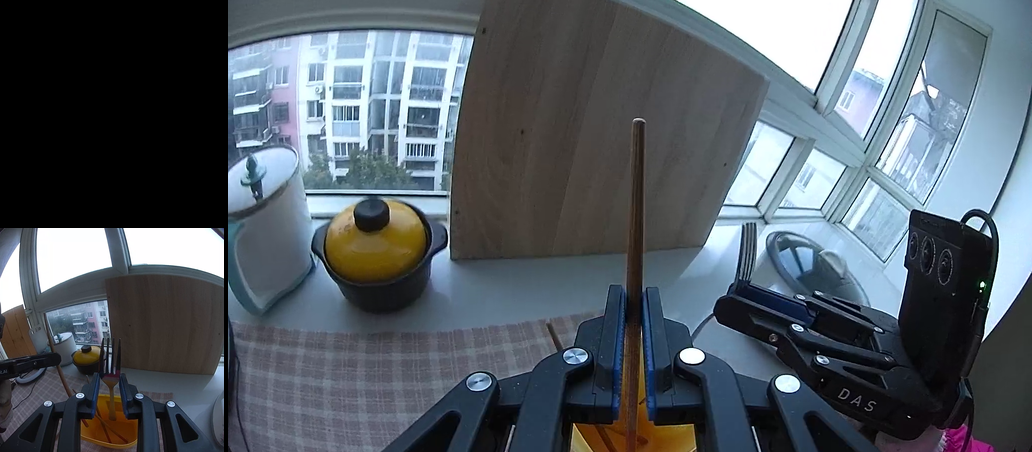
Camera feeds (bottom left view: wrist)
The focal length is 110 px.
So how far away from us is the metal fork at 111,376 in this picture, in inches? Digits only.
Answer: 4.4
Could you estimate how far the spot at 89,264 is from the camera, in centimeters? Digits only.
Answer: 43.5
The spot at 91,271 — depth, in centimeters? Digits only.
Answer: 43.7
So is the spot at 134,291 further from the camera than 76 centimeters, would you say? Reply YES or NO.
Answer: NO
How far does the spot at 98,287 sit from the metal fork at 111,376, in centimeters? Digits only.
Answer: 44.3
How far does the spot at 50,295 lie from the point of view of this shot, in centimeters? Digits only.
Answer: 56.8
